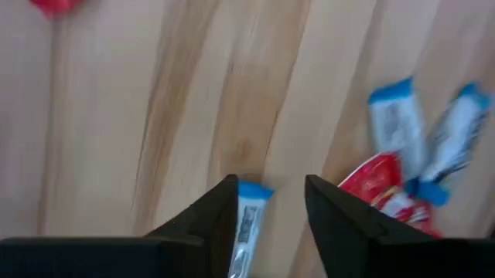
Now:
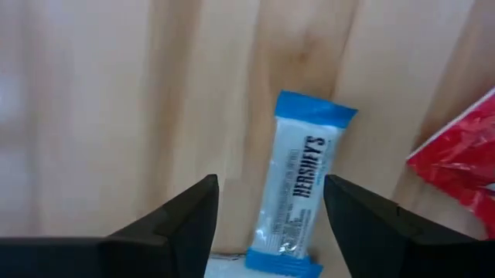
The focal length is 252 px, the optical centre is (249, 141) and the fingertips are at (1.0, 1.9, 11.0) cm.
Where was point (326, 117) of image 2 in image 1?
[257, 195]
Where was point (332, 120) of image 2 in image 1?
[261, 197]
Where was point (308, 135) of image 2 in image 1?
[247, 205]
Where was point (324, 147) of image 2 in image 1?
[255, 213]
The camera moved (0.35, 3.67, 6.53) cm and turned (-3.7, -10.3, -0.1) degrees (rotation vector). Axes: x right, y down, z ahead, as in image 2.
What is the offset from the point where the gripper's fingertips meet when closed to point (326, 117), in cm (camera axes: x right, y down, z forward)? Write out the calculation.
Match in image 1: (257, 195)
Lens distortion: small
Corrected for the turn = (257, 195) rotated by (3.7, 10.3, 0.1) degrees = (303, 179)
Shift in y = 179 - 117 = 62 px
Pixels from centre = 179 - 141 = 38 px
Depth = (focal length * move down - pixels from centre * move ahead) / shift = (252 * 3.67 - 38 * 6.53) / 62 = (924.84 - 248.14) / 62 = 676.7 / 62 = 10.9 cm
Right of the camera = (x - centre x) * depth / focal length = (326 - 249) * 10.9 / 252 = 3.3 cm
Down from the camera = (y - centre y) * depth / focal length = (117 - 141) * 10.9 / 252 = -1.0 cm
From the fingertips = (right, down, depth) - fingertips = (3.3, -1.0, 10.9) - (1.0, 1.9, 11.0) = (2.3, -2.9, -0.1) cm
Between the fingers? no
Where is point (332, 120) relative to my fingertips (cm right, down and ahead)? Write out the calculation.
Match in image 1: (261, 197)
Lens distortion: small
Corrected for the turn = (261, 197) rotated by (3.7, 10.3, 0.1) degrees = (307, 181)
Shift in y = 181 - 120 = 61 px
Pixels from centre = 181 - 141 = 40 px
Depth = (focal length * move down - pixels from centre * move ahead) / shift = (252 * 3.67 - 40 * 6.53) / 61 = (924.84 - 261.2) / 61 = 663.64 / 61 = 10.9 cm
Right of the camera = (x - centre x) * depth / focal length = (332 - 249) * 10.9 / 252 = 3.6 cm
Down from the camera = (y - centre y) * depth / focal length = (120 - 141) * 10.9 / 252 = -0.9 cm
From the fingertips = (right, down, depth) - fingertips = (3.6, -0.9, 10.9) - (1.0, 1.9, 11.0) = (2.6, -2.8, -0.1) cm
Between the fingers? no
